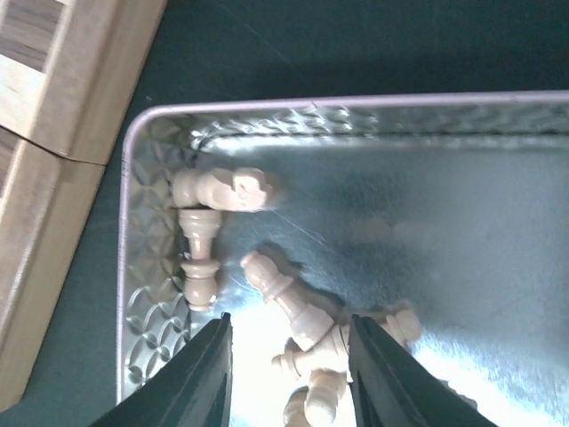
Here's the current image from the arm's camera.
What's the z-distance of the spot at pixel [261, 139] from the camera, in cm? 14.5
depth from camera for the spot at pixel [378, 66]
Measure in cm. 13.6
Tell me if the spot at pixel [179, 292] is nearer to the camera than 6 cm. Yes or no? no
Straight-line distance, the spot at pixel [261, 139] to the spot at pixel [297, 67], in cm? 3.3
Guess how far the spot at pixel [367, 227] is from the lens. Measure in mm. 136
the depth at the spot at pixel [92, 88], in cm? 14.2
